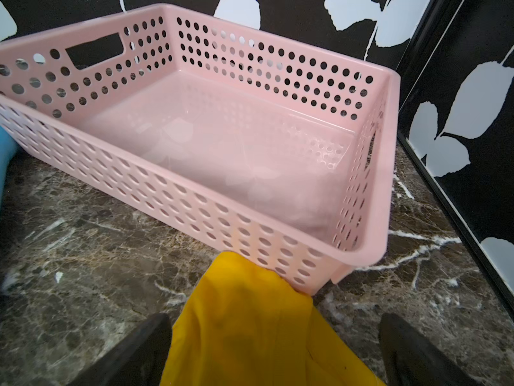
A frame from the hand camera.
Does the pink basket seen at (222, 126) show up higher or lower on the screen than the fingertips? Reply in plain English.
In the photo, the pink basket seen at (222, 126) appears higher than the fingertips.
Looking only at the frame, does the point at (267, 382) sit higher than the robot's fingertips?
No.
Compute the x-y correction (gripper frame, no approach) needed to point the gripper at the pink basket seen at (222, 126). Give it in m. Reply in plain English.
You'd go 0.066 m to the left and 0.041 m up.
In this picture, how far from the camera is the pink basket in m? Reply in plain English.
Estimated at 0.277 m.
